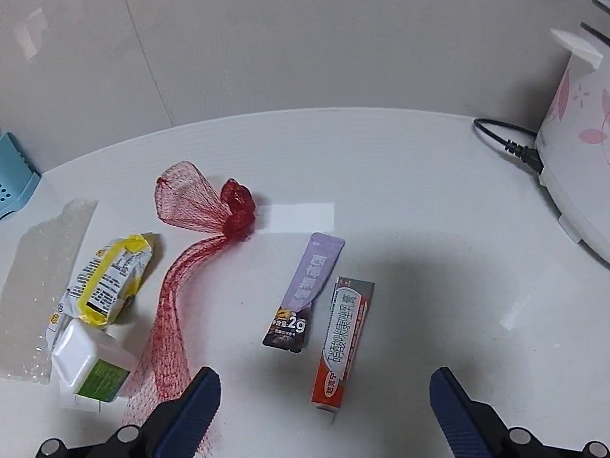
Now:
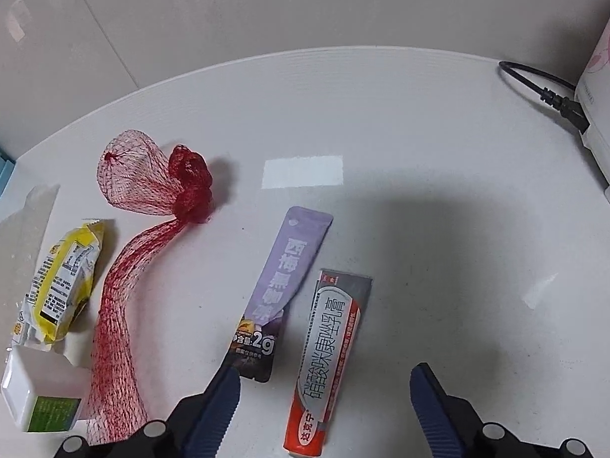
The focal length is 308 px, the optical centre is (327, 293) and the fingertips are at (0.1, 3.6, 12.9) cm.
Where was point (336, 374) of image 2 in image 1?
[351, 345]
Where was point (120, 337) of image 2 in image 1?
[173, 321]
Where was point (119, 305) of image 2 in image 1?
[172, 297]
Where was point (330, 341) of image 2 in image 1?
[347, 323]
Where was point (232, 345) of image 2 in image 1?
[271, 327]
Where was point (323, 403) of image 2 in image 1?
[343, 366]
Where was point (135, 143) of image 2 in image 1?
[184, 172]
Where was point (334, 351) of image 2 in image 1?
[349, 329]
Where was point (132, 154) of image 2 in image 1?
[179, 181]
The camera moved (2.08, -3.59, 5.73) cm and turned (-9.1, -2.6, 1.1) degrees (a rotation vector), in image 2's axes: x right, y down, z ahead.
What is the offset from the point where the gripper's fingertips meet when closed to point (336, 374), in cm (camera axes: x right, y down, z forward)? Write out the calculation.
Match in image 1: (351, 345)
Lens distortion: small
Corrected for the turn = (351, 345) rotated by (9.1, 2.6, -1.1) degrees = (365, 295)
Shift in y = 295 − 374 = -79 px
Pixels from centre = 295 − 293 = 2 px
Depth = (focal length × move down − pixels from centre × move ahead) ÷ shift = (308 × (-3.59) − 2 × 5.73) ÷ (-79) = (-1105.72 − 11.46) ÷ (-79) = -1117.18 ÷ (-79) = 14.1 cm
Right of the camera = (x − centre x) × depth ÷ focal length = (336 − 327) × 14.1 ÷ 308 = 0.4 cm
Down from the camera = (y − centre y) × depth ÷ focal length = (374 − 293) × 14.1 ÷ 308 = 3.7 cm
From the fingertips = (right, down, depth) − fingertips = (0.4, 3.7, 14.1) − (0.1, 3.6, 12.9) = (0.3, 0.1, 1.2) cm
Between the fingers? maybe
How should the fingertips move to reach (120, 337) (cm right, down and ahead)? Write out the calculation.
Match in image 1: (173, 321)
Lens distortion: too large to triangulate
Estimated depth ≈ 15.1 cm
Right of the camera ≈ -12.3 cm
Down from the camera ≈ 2.6 cm
From the fingertips = (right, down, depth) − fingertips = (-12.3, 2.6, 15.1) − (0.1, 3.6, 12.9) = (-12.4, -1.0, 2.2) cm
Between the fingers? no
